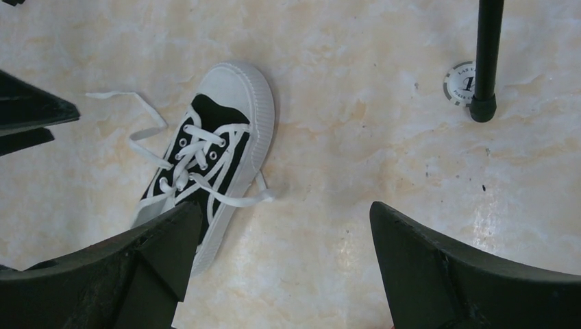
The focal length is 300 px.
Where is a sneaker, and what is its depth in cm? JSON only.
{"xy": [210, 162], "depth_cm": 29.6}
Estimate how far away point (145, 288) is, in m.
0.092
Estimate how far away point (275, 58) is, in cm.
32.7
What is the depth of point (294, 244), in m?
0.314
